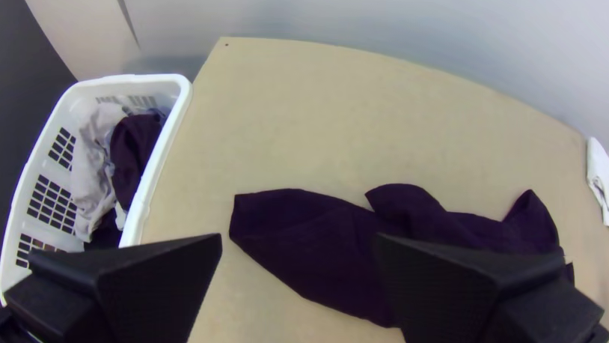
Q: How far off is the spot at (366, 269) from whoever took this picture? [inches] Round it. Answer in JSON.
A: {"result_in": 11}
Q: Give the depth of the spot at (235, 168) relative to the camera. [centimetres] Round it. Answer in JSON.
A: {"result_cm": 32}
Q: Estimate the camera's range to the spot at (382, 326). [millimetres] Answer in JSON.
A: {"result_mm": 244}
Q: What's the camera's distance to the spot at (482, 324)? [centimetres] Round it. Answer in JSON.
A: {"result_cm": 4}
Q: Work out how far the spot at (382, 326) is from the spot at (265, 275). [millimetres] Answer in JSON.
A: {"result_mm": 147}
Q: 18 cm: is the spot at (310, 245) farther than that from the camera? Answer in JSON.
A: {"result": true}
